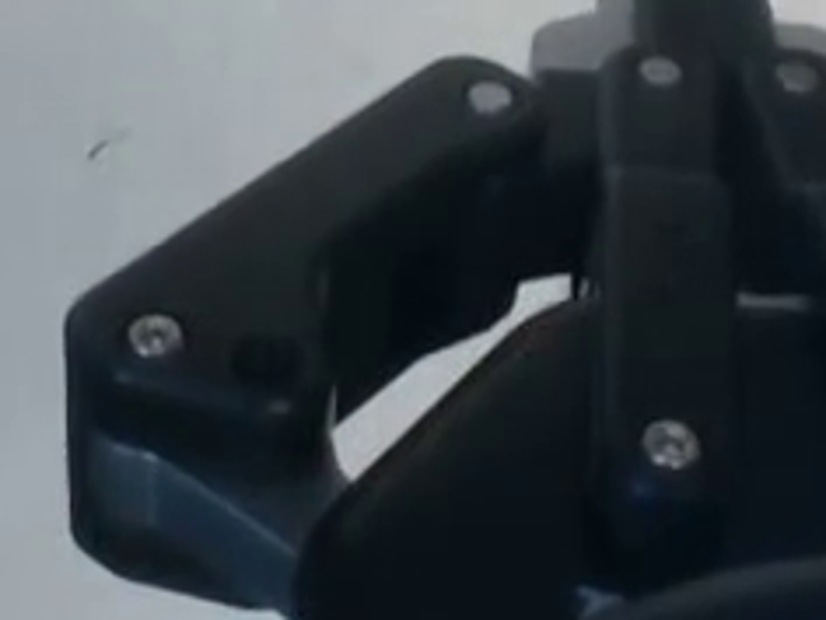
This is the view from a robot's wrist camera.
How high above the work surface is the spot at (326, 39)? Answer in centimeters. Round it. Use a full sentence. Relative to the work surface, the height of the spot at (326, 39) is 0 cm.
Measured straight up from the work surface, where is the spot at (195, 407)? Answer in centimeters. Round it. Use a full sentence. Measured up from the work surface, the spot at (195, 407) is at 41 cm.
